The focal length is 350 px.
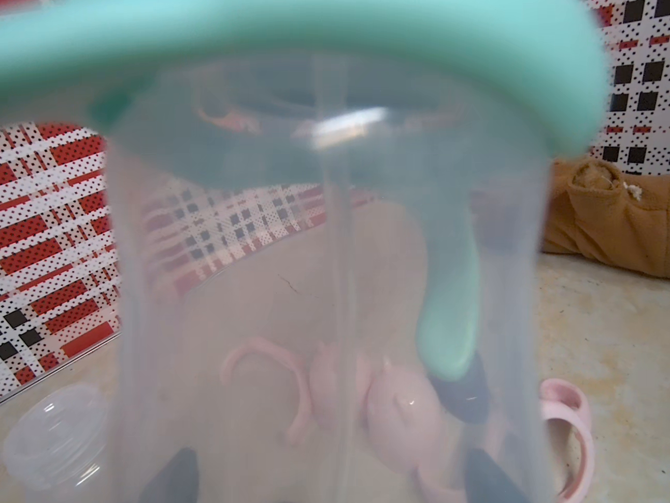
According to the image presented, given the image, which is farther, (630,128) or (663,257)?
(630,128)

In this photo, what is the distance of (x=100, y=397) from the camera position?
0.20 metres

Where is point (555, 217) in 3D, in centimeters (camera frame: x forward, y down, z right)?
(42.1, -3.7, 26.1)

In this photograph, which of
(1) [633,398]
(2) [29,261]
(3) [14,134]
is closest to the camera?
(1) [633,398]

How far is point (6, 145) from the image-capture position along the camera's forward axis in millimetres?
432

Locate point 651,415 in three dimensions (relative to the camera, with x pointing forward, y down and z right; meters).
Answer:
(0.266, 0.117, 0.240)

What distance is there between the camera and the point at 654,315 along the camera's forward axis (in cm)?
34.5

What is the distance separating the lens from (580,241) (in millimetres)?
411

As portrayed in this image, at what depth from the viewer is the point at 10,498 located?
31.6 cm

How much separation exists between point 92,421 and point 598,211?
46.7cm

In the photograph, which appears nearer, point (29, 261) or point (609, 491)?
point (609, 491)

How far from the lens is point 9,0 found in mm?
405

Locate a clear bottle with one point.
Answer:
(331,305)

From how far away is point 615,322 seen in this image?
13.72 inches

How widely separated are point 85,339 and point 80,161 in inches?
10.19

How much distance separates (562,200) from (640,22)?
26.1 centimetres

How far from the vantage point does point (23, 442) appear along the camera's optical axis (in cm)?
18.2

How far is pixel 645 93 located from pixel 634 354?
0.36m
